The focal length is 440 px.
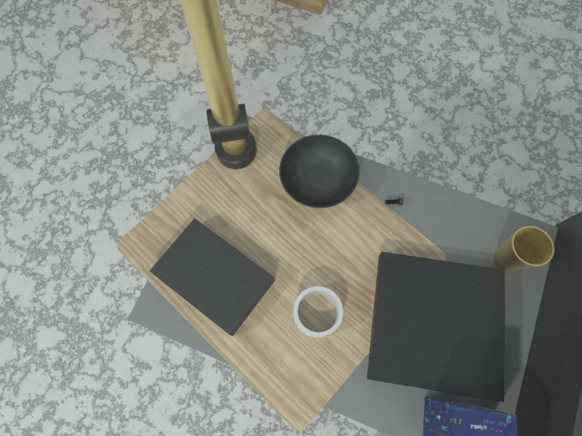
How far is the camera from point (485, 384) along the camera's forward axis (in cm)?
77.0

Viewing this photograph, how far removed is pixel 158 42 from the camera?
1.864 metres

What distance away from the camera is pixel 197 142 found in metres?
1.713

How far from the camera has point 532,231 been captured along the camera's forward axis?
0.803 meters

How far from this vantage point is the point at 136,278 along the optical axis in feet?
5.071

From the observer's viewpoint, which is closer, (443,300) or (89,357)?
(443,300)

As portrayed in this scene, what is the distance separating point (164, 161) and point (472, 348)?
1.298 m

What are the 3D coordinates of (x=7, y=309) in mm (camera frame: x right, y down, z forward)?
(-986, 318, 1518)

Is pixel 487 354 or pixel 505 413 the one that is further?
pixel 487 354

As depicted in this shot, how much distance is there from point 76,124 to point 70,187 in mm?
271

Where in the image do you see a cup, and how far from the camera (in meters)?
(527,248), 0.846 meters

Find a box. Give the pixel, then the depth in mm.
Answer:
(439, 326), 802 mm

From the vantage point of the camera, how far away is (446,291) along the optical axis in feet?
2.698

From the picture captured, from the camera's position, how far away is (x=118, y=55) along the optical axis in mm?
1845

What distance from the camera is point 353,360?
81.9 cm

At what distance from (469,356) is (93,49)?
1.856m

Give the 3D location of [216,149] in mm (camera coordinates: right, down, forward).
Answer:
(-158, -146, 923)

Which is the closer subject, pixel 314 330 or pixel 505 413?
pixel 505 413

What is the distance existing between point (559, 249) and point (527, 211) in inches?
32.54
